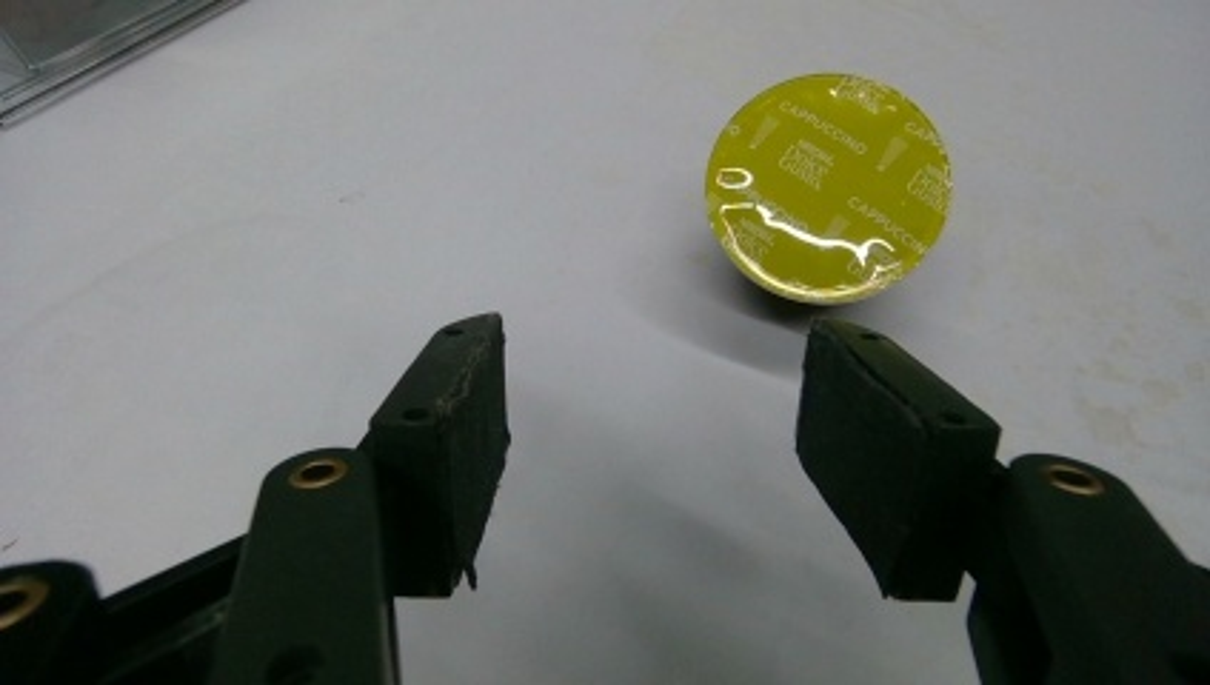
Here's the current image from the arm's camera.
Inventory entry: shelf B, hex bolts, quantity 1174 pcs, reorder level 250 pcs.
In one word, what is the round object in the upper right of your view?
Capsule
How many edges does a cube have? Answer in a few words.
12 edges
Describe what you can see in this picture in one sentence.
A coffee capsule with a shiny yellow-green lid sits on a whitish surface beyond the two open fingers of a black gripper.
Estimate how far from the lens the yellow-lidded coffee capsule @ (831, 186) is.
13.7 cm
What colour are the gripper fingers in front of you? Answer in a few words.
Black
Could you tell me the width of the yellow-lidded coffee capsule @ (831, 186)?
5.3 cm
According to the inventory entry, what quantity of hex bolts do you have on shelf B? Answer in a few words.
1174 pcs
